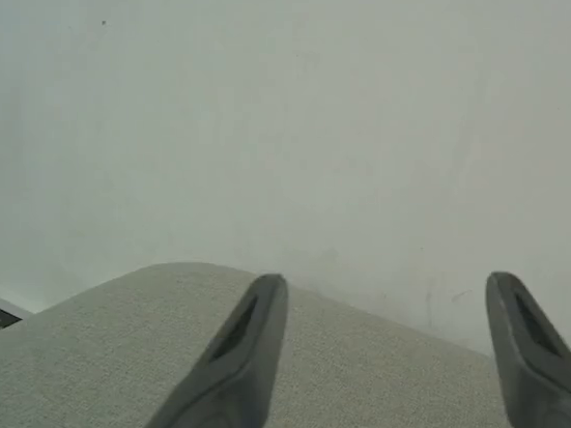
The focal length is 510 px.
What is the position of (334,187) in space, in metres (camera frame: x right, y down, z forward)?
(0.059, -0.033, 0.631)

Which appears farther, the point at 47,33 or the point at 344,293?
the point at 47,33

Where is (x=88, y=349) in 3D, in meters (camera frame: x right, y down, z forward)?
(-0.143, 0.101, 0.421)

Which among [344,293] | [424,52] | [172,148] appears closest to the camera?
[424,52]

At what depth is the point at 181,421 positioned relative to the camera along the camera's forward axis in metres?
0.075

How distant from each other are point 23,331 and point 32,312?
59.5 centimetres

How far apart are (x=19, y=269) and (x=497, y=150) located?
2.673 ft

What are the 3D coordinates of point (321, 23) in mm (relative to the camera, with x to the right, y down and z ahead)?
(40, -216, 582)

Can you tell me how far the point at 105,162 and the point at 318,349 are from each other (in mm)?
492

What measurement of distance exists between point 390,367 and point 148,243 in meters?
0.482

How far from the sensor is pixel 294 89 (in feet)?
2.038

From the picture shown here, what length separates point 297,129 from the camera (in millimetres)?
634

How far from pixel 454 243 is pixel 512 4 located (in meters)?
0.266

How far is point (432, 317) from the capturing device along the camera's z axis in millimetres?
611

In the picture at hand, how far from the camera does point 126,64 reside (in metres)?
0.730

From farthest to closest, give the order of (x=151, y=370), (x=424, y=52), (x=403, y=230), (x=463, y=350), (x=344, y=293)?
(x=344, y=293) → (x=403, y=230) → (x=424, y=52) → (x=463, y=350) → (x=151, y=370)

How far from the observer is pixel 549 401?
0.068 meters

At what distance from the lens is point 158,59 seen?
70.4 centimetres

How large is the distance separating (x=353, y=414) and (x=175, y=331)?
168 millimetres

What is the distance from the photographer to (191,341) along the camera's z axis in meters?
0.437

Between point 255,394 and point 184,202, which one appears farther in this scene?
point 184,202

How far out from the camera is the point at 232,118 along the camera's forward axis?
675mm

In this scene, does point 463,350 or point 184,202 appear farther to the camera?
point 184,202
